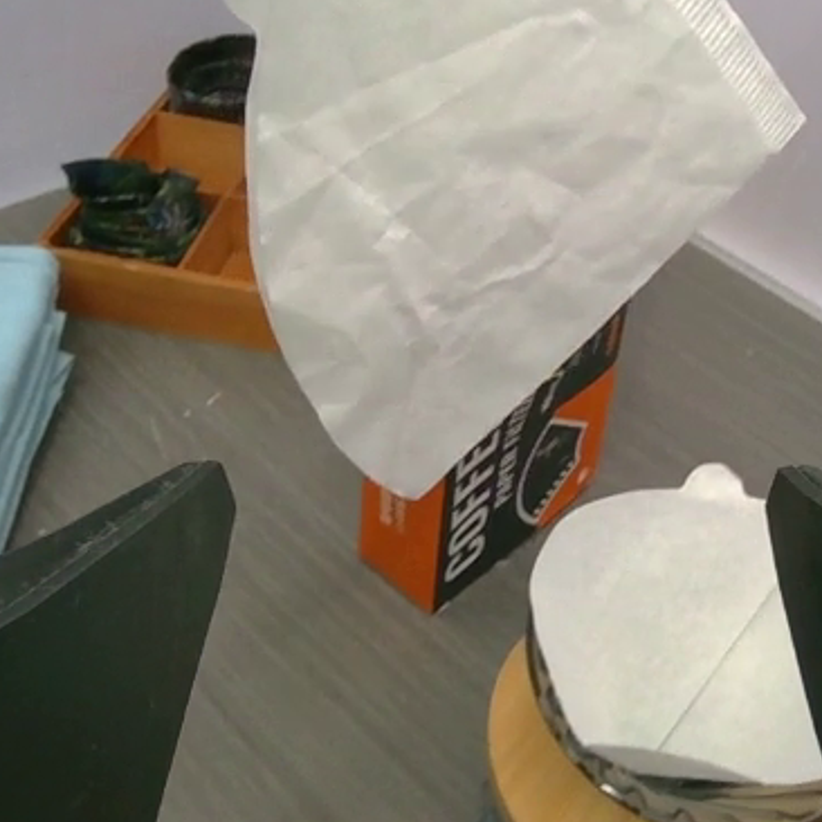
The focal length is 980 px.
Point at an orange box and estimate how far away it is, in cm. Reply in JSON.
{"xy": [434, 537], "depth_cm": 43.1}
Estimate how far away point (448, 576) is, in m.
0.461
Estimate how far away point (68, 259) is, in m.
0.564
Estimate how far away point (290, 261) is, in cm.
15.7
